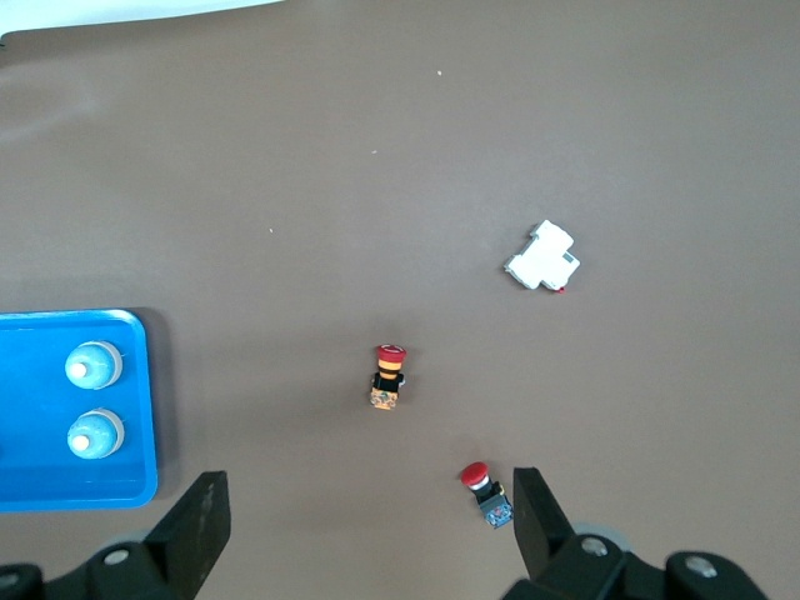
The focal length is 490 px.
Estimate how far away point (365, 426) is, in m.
0.640
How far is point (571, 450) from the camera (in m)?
0.632
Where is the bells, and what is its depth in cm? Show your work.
Pixel: (94, 368)
Endpoints: (94, 341), (94, 389)
Size in the image = 389 - 341 = 48 px
Actual size ≈ 6.1 cm
Depth = focal length * actual size / size in the image = 490 * 6.1 / 48 = 62.3 cm
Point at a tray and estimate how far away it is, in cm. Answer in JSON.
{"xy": [31, 481], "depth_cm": 65.9}
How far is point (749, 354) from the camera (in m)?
0.614
